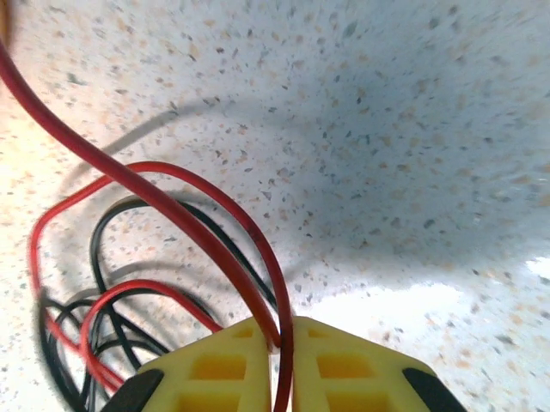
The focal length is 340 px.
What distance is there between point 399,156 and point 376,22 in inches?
1.42

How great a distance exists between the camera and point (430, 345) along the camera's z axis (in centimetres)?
11.0

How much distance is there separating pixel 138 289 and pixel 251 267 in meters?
0.05

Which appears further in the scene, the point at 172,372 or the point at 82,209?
the point at 82,209

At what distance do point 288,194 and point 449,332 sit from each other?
68mm

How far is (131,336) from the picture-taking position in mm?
150

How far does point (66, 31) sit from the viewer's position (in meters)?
0.12

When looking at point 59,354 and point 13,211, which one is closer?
point 13,211

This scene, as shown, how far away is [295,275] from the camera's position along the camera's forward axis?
0.12 meters

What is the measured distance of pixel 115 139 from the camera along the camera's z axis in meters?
0.12

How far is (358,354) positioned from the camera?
0.07m

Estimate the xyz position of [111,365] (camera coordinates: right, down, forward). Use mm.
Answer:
(-81, 76, 163)

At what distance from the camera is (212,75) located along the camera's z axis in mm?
105

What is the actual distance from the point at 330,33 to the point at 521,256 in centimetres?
8.2

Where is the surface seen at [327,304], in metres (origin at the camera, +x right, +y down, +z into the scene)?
(0.018, 0.033, 0.117)

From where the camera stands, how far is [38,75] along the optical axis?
125 mm

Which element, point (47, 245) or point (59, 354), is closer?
point (47, 245)
